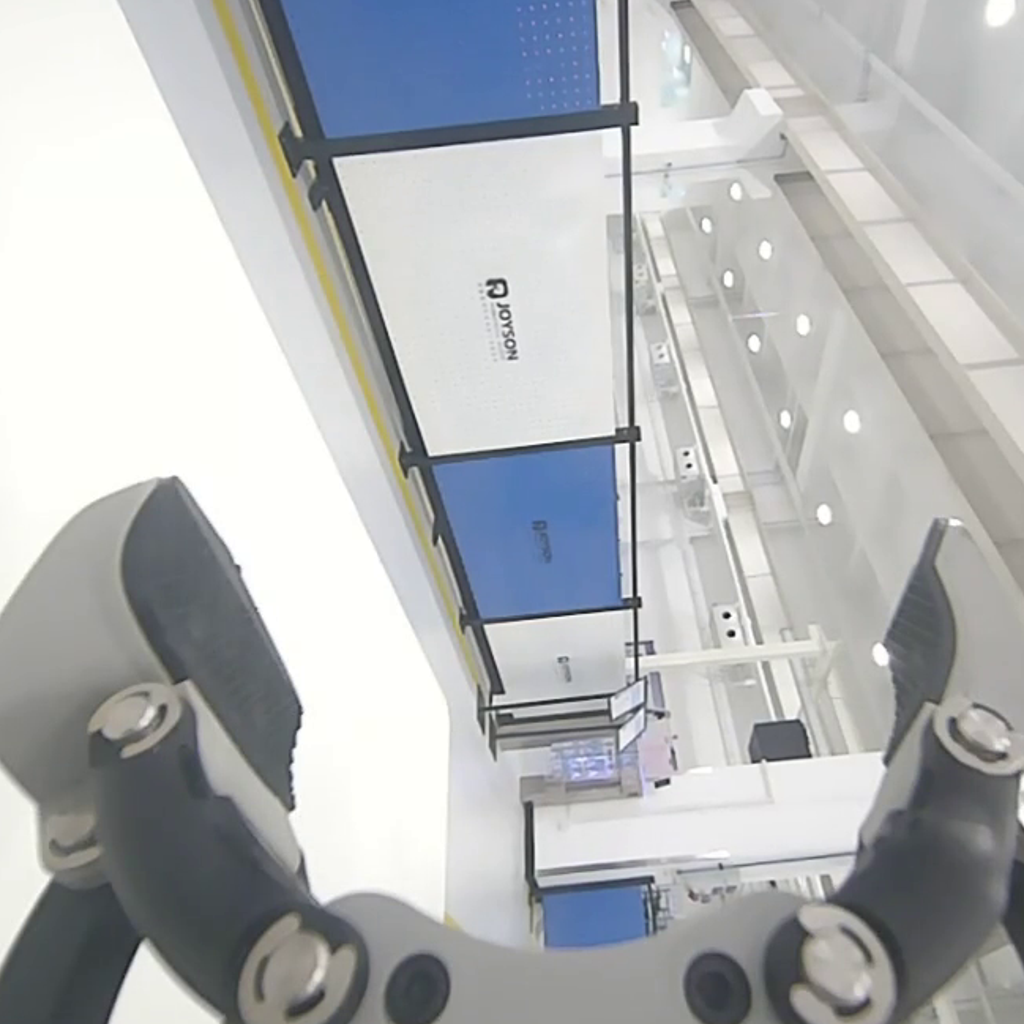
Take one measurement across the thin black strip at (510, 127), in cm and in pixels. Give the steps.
Real span ≈ 99.9 cm
Edge pixels: (302, 151), (638, 113)
Span in the image = √((638 − 302)² + (151 − 113)²) = 338 px
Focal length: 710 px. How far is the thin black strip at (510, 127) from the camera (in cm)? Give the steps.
Depth = focal length × real span ÷ span in the image = 710 × 99.9 ÷ 338 = 209.8 cm
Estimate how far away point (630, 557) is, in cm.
365.6
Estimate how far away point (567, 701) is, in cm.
457.0
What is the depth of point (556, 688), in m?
4.48
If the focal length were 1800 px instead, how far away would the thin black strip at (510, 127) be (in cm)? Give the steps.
Depth = focal length × real span ÷ span in the image = 1800 × 99.9 ÷ 338 = 532.0 cm
